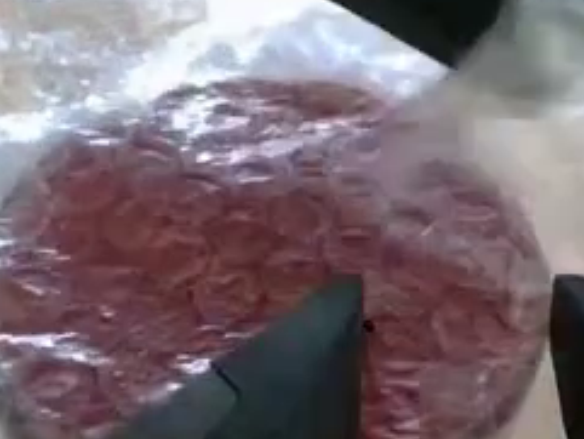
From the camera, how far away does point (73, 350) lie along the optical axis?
111 mm

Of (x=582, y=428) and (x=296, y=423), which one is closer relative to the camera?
(x=296, y=423)

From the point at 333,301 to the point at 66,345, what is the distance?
4.0cm

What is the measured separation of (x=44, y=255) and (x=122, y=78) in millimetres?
211

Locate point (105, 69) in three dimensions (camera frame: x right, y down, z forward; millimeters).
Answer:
(-74, -61, 324)

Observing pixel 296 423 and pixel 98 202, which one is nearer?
pixel 296 423

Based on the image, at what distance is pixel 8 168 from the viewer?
0.281 meters

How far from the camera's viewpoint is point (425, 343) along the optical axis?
113mm

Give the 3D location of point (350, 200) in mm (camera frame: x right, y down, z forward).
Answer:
(10, -3, 125)

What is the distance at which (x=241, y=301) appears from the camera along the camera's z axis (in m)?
0.115

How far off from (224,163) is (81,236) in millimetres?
25

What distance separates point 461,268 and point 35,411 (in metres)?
0.062

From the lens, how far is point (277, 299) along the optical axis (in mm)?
115

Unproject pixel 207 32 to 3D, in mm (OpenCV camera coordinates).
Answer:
(-36, -82, 346)

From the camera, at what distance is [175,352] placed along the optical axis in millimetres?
111

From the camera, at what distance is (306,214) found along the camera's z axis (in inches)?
4.85

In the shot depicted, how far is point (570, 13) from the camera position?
0.079 meters

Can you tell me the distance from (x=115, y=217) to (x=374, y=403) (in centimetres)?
4.9

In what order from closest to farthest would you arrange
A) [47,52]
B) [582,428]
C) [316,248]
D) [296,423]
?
[296,423], [582,428], [316,248], [47,52]

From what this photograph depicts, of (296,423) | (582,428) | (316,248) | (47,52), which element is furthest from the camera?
(47,52)

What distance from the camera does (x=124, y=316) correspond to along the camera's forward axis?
0.114 metres

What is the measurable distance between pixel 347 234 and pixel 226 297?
0.021 m
